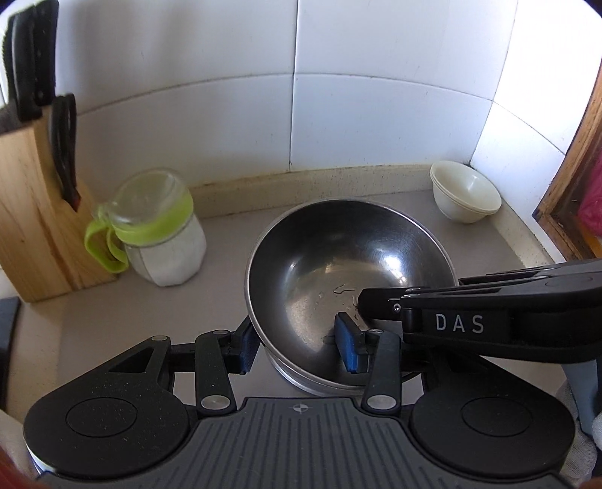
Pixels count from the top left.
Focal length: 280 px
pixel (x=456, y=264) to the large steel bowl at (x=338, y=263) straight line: 7.9 inches
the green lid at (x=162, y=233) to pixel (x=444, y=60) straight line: 14.3 inches
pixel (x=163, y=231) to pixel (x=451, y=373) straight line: 8.6 inches
